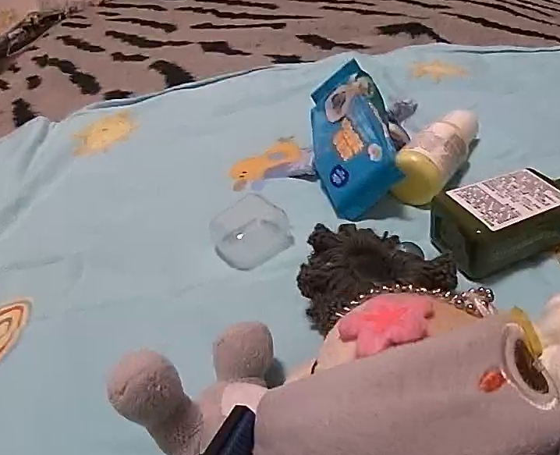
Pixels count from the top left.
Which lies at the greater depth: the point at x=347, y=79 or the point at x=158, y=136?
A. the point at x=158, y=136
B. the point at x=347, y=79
A.

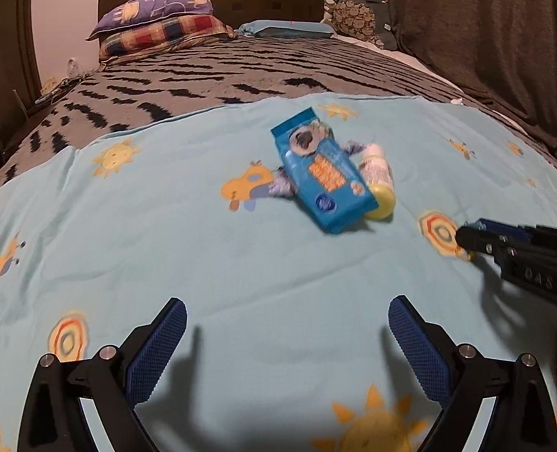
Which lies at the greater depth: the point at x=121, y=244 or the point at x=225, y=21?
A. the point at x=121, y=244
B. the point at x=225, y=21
B.

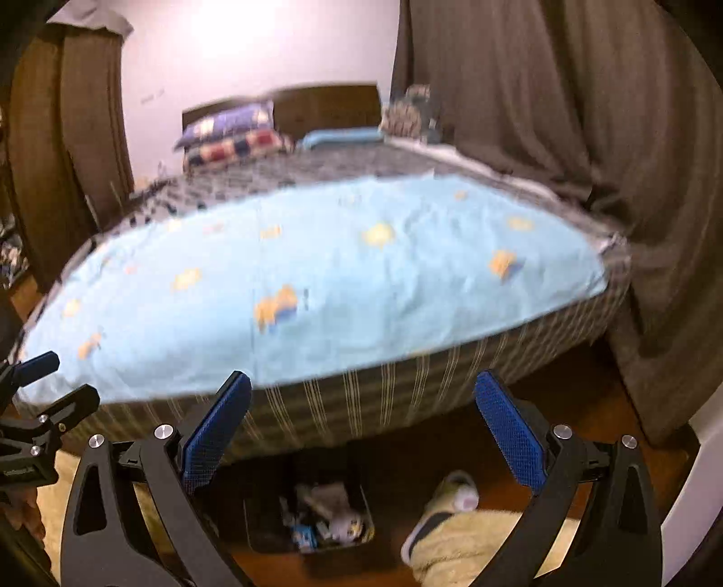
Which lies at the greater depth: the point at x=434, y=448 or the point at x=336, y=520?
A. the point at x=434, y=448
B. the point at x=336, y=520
A.

